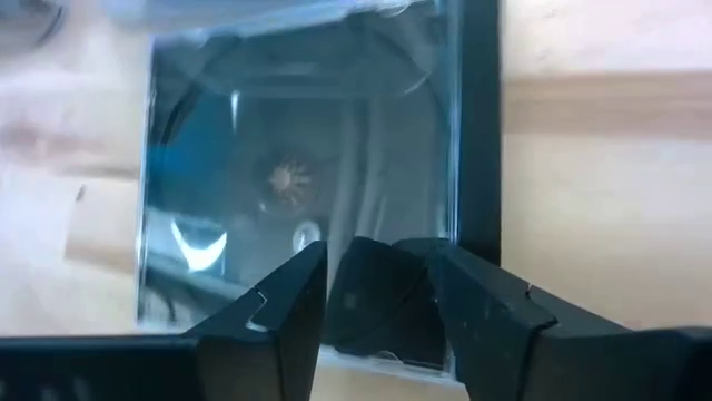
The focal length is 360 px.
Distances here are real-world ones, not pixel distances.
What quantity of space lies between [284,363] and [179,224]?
0.12 m

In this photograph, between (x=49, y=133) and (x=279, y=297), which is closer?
(x=279, y=297)

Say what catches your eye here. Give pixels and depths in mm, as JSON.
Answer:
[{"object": "bins", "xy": [302, 167], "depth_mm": 135}]

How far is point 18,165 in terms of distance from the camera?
199mm

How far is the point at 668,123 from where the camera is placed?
0.10 metres

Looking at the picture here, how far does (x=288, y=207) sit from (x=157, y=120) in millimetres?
81

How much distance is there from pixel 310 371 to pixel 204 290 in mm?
85

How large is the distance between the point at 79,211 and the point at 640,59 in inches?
9.44

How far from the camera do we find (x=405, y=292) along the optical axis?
0.12m

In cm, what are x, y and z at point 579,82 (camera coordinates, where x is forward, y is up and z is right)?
(10.8, 3.6, 6.8)

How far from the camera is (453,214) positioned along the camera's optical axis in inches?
4.48

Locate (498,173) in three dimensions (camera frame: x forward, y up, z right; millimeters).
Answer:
(111, 9, 45)

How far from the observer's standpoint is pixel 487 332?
73 millimetres

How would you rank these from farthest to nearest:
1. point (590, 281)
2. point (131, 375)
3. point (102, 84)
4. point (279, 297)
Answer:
1. point (102, 84)
2. point (590, 281)
3. point (279, 297)
4. point (131, 375)

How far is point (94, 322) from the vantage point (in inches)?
6.80

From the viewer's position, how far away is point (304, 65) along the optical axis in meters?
0.14

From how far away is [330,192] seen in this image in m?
0.13

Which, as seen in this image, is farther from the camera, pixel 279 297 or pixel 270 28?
pixel 270 28
